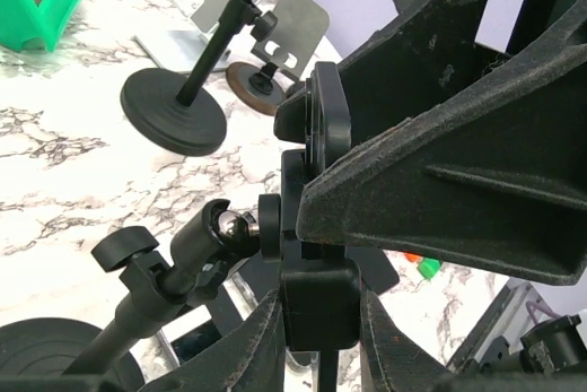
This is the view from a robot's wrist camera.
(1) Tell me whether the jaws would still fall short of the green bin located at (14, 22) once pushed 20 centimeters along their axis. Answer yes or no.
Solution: yes
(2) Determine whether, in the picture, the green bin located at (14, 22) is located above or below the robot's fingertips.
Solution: above
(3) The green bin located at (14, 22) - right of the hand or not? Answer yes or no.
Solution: no
